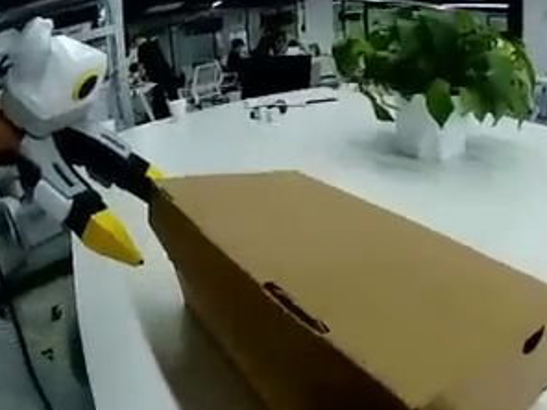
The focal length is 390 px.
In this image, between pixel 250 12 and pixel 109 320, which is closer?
pixel 109 320

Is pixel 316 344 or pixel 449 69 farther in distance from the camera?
pixel 449 69

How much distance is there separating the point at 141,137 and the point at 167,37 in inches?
221.99

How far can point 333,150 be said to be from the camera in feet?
2.622

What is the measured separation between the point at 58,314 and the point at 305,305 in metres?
1.964

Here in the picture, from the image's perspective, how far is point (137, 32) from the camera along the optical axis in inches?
234.17

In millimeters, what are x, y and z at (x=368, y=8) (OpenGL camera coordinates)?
(1395, 3339, -5816)

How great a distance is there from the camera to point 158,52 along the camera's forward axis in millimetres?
4985

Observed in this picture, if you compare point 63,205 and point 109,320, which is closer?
point 63,205

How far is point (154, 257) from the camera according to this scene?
1.568 ft

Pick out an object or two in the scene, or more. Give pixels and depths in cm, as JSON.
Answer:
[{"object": "closed brown shoe box", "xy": [364, 307], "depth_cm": 13.6}, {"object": "potted plant", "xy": [440, 76], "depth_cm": 57.9}]

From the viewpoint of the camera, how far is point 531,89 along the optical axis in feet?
1.917

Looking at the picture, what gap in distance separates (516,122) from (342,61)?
62.7cm

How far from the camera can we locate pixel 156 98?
5224mm

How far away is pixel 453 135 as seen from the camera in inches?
26.25

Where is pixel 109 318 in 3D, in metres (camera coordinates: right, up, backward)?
(-0.176, -0.110, -0.372)

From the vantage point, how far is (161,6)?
590.4 cm

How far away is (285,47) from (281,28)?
0.449 metres
